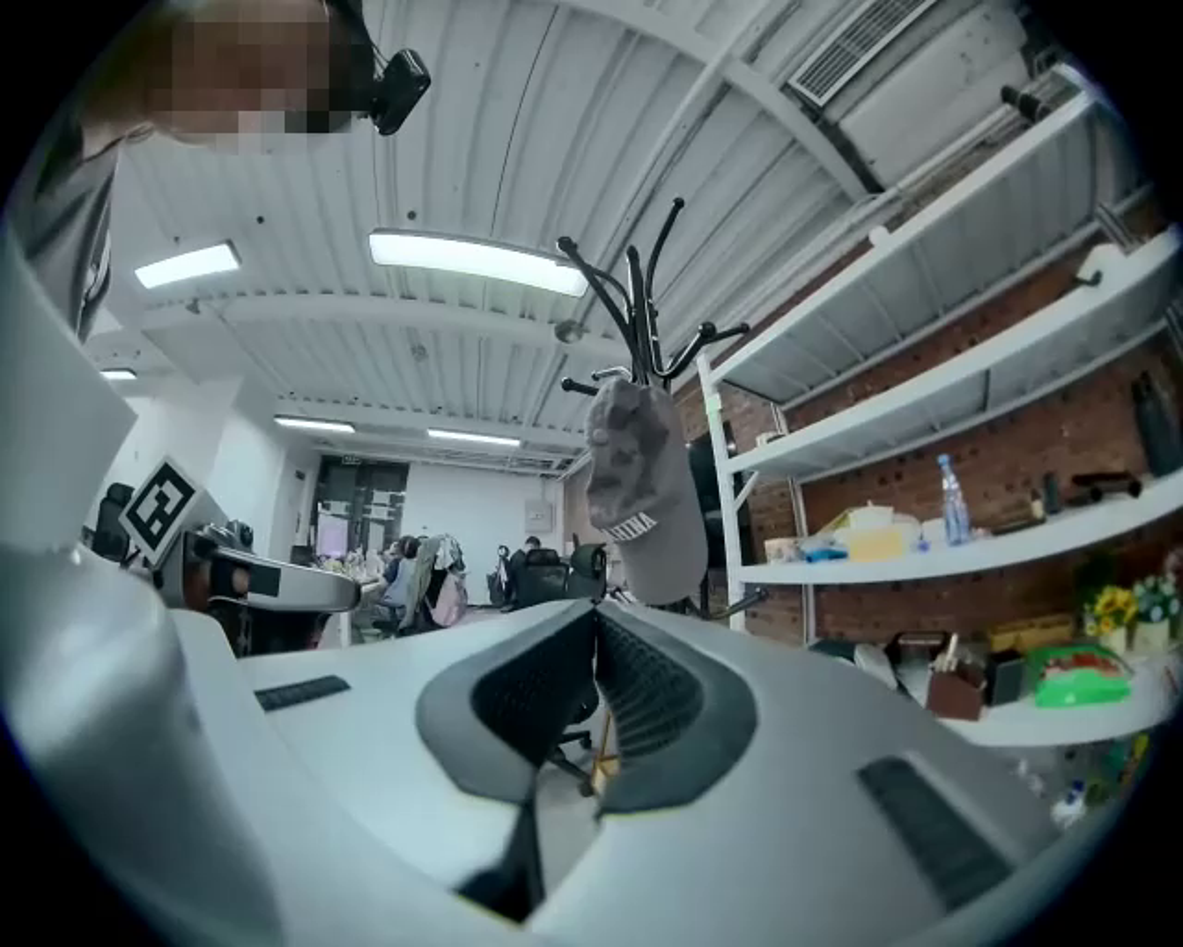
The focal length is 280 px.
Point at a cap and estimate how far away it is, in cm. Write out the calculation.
Location: (642, 502)
Edges: (588, 503), (692, 479)
Apparent span = √((692 − 588)² + (503 − 479)²) = 107 px
True span ≈ 11.6 cm
Distance from the camera = focal length × true span / apparent span = 280 × 11.6 / 107 = 30.4 cm
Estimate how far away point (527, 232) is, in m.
1.367
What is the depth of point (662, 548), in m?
0.290
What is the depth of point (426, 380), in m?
2.788
